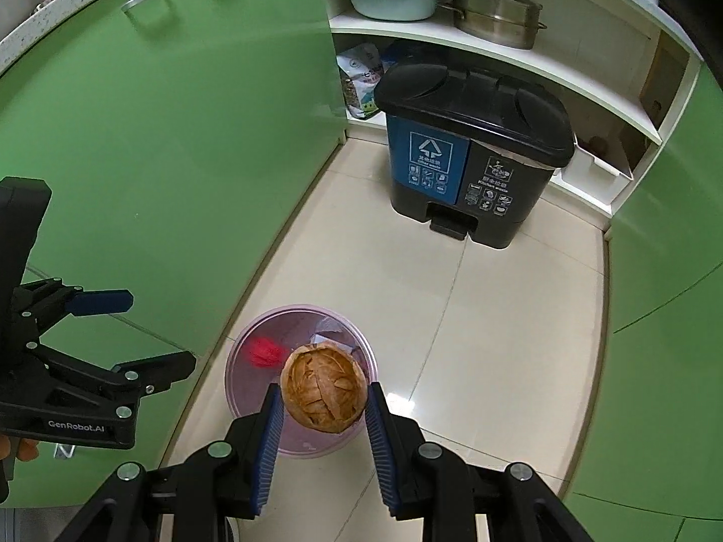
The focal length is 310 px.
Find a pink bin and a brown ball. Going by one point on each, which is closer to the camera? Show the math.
Pink bin: pixel (292, 325), depth ≈ 48.1 cm
Brown ball: pixel (323, 384), depth ≈ 11.8 cm
Compare the depths: 11.8 < 48.1
Closer to the camera: brown ball
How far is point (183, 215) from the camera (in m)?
0.466
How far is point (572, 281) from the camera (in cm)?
63.6
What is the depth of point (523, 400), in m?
0.575
